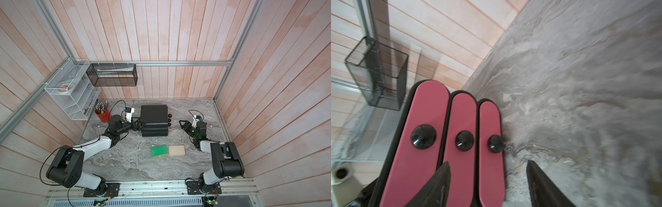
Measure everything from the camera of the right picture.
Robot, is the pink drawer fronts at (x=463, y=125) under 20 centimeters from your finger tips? yes
